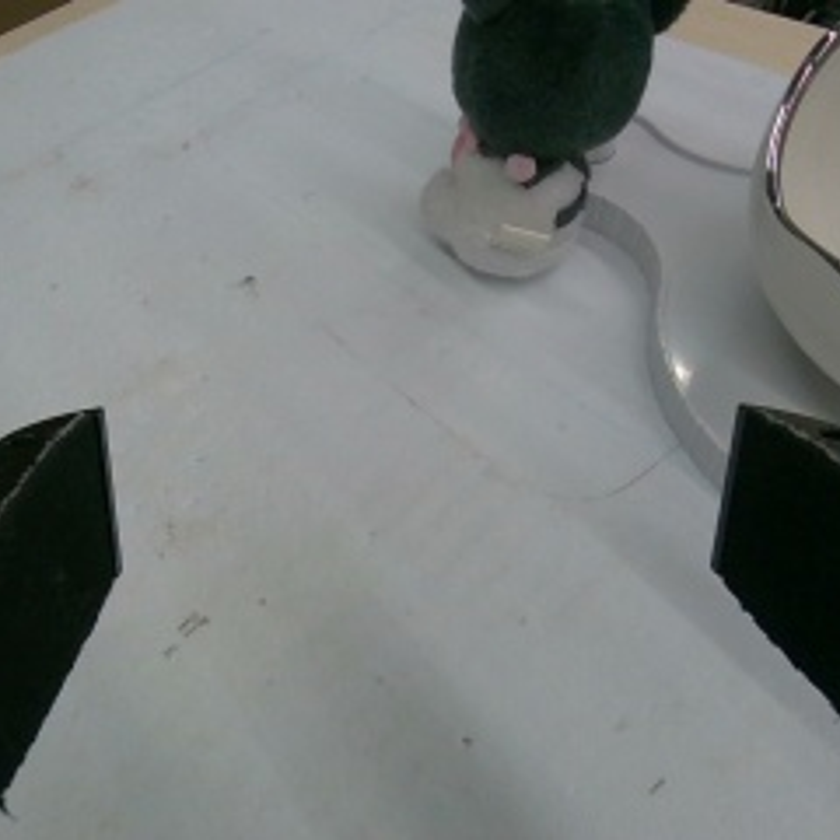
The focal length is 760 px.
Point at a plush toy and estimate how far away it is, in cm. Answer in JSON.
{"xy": [551, 54], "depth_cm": 21.7}
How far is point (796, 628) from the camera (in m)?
0.087
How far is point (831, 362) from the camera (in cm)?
19.4
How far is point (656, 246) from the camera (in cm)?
26.4
